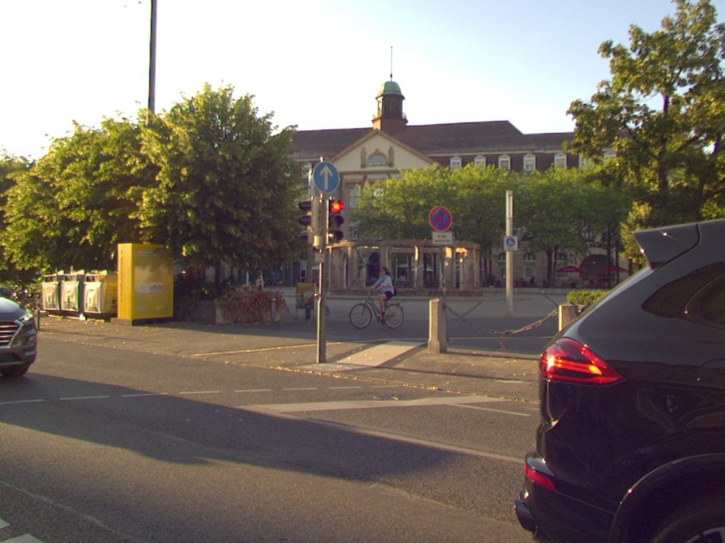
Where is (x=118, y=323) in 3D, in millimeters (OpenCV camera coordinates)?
(-7418, 1524, 19926)

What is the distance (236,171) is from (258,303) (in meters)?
4.04

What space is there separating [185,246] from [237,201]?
2.07m

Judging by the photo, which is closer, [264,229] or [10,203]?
[264,229]

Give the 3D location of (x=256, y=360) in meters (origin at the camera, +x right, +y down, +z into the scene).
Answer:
(-2.11, 1.70, 13.07)

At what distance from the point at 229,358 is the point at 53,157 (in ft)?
50.7

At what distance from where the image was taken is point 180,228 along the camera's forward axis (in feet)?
63.7

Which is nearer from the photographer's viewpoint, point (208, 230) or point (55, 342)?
point (55, 342)

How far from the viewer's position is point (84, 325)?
20978 mm

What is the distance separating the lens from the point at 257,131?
20360 millimetres

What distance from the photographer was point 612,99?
16.5 meters

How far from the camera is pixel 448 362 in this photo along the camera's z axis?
1232 cm

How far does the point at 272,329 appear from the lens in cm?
1952

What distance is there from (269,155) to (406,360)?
33.7 feet

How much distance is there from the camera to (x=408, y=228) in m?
63.1

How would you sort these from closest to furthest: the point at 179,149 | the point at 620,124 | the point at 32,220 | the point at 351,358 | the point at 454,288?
the point at 351,358
the point at 620,124
the point at 179,149
the point at 32,220
the point at 454,288

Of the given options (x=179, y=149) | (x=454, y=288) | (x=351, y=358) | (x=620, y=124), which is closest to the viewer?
(x=351, y=358)

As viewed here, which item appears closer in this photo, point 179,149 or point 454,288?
point 179,149

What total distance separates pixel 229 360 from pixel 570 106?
33.7 ft

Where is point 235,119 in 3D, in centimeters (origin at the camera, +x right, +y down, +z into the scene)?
(-427, -497, 2187)

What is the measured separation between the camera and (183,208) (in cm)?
1921

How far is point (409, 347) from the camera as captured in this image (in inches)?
576

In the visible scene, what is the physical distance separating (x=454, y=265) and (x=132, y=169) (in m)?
24.7
